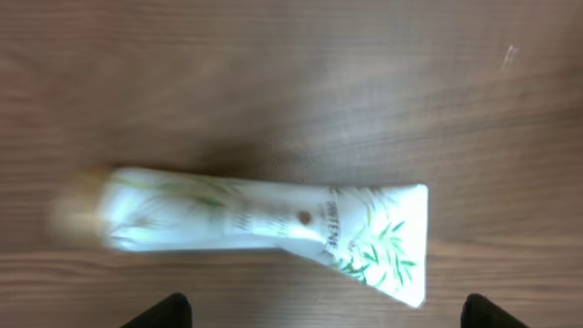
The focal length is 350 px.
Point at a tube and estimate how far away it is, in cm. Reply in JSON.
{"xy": [131, 210], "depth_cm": 21.8}
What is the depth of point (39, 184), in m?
0.217
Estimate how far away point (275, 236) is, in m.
0.223
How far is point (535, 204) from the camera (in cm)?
24.8
